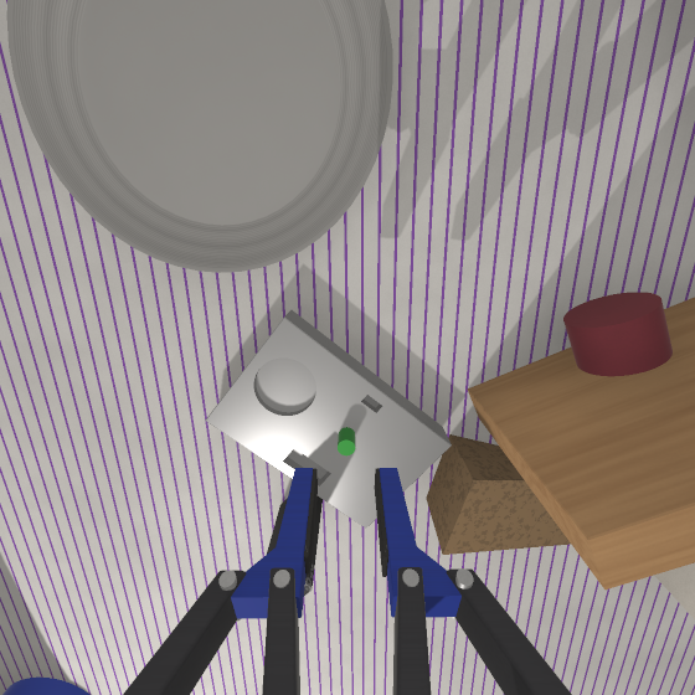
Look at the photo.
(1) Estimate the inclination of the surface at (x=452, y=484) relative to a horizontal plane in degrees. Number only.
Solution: 90
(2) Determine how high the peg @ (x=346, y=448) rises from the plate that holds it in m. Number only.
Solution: 0.014
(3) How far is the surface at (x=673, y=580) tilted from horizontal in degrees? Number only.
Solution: 90
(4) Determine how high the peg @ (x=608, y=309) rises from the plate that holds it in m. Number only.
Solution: 0.026
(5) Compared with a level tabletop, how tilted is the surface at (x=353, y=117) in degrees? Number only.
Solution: 21
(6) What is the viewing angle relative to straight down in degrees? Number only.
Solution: 17
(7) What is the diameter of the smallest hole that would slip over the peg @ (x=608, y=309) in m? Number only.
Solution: 0.039
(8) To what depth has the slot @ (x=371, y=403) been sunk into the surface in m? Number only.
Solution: 0.006
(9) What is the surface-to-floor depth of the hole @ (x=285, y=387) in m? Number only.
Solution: 0.004
